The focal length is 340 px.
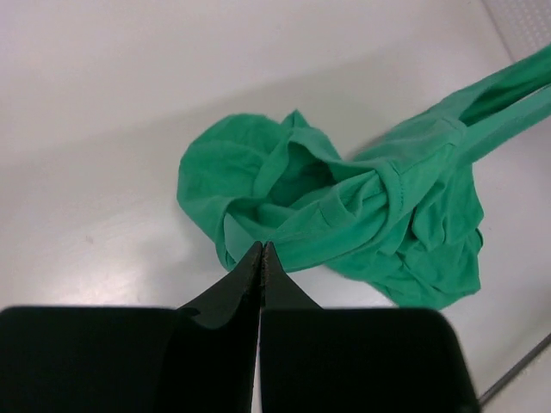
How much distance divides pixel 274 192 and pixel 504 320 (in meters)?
0.413

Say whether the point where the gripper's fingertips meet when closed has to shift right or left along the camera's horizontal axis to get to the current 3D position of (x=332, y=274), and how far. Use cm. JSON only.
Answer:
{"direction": "right", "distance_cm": 7.9}

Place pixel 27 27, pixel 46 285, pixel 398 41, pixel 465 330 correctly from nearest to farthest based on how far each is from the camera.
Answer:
pixel 46 285
pixel 27 27
pixel 465 330
pixel 398 41

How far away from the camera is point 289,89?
454mm

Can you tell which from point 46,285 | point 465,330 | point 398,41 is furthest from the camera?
point 398,41

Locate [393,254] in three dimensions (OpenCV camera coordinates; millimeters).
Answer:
(151, 57, 430)

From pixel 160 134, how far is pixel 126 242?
0.419 ft

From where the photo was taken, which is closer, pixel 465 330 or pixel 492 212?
pixel 465 330

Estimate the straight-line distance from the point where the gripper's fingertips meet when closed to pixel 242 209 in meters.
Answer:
0.216

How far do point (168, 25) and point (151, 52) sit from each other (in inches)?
1.74

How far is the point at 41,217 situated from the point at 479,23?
2.425ft

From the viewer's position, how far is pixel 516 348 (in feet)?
1.678

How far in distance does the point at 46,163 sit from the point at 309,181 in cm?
28.6

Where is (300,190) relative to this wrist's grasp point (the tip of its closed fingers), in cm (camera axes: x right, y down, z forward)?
(3.7, -4.0, 26.1)

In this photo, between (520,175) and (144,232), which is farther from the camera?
(520,175)

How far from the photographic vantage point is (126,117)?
0.380m

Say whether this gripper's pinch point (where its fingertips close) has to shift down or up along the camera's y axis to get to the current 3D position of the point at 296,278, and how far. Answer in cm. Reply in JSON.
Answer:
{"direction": "down", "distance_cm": 6.8}

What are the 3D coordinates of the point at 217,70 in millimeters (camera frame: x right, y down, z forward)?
(-73, -176, 425)

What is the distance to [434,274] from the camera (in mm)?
442

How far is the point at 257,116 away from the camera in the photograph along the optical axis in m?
0.418

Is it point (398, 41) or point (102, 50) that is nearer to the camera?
point (102, 50)

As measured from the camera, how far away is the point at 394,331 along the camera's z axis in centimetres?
3.3

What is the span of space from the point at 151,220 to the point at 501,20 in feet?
2.287

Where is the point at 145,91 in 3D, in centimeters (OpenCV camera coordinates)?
(-15.2, -13.8, 39.1)

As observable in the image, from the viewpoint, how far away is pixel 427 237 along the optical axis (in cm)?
41.8

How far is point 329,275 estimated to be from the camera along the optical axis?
430mm

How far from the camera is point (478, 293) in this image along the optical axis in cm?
50.3
